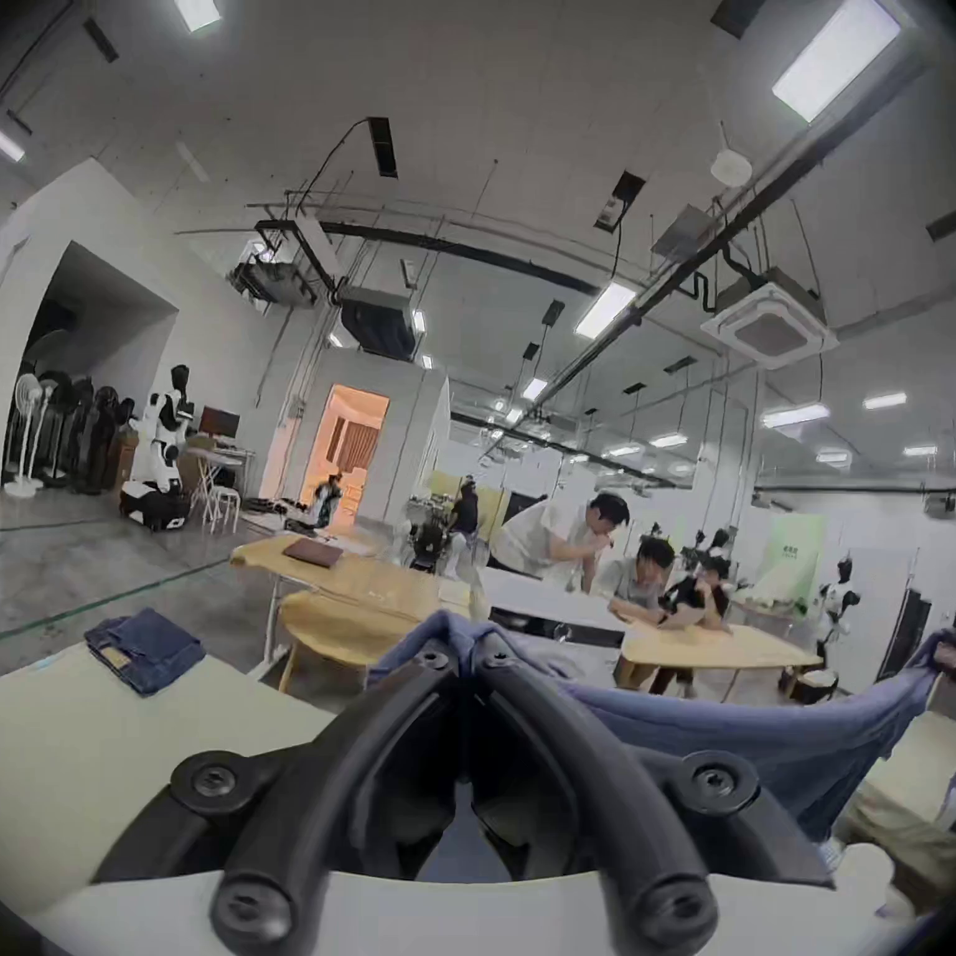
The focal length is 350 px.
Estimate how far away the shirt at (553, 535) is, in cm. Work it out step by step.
True size ≈ 63.6 cm
Endpoints: (491, 551), (588, 527)
Size in pixels = sqrt((588 - 491)^2 + (551 - 527)^2) = 100 px
Depth = focal length * true size / size in pixels = 350 * 63.6 / 100 = 222.6 cm
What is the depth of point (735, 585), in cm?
336.2
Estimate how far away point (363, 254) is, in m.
5.635
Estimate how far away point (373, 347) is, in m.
5.921
